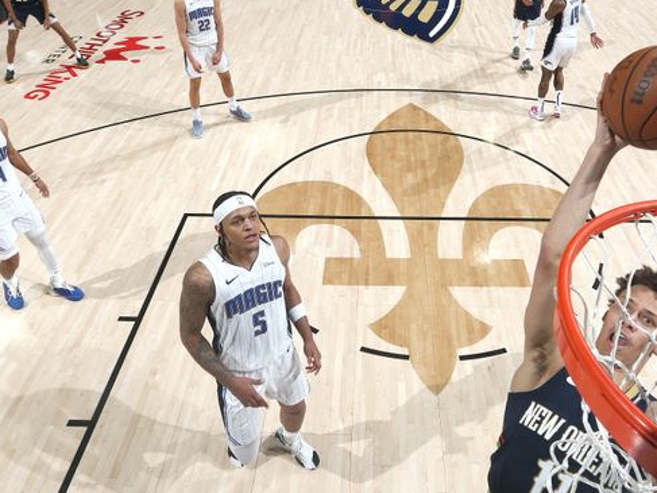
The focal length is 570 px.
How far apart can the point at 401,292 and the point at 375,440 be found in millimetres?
1394

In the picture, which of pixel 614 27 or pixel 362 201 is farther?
pixel 614 27

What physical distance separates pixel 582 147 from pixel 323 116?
3.18 meters

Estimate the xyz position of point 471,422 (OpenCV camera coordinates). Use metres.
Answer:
(0.95, 1.16, 3.71)

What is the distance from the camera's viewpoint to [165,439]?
3842mm

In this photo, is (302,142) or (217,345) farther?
(302,142)

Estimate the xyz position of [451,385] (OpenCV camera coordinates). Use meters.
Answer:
(0.87, 0.98, 3.97)

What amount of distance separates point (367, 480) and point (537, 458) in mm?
1697

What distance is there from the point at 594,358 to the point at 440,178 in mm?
4619

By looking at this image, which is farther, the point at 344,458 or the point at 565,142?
the point at 565,142

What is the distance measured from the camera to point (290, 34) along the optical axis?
9727mm

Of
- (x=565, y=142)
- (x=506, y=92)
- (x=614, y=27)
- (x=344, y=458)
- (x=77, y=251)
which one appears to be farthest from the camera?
(x=614, y=27)

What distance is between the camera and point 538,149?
638cm

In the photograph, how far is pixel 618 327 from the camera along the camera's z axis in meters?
2.15

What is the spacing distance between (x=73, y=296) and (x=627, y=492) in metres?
4.26

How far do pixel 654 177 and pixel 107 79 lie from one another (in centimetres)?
727

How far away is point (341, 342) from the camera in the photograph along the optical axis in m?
4.36

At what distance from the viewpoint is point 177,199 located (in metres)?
5.99

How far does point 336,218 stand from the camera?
5569 mm

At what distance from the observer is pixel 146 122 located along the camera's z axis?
7.35 metres

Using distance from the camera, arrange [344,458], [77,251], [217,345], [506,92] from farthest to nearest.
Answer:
1. [506,92]
2. [77,251]
3. [344,458]
4. [217,345]

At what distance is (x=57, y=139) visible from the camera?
709cm

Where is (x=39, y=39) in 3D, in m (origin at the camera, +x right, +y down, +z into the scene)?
(-4.52, -3.30, 9.80)
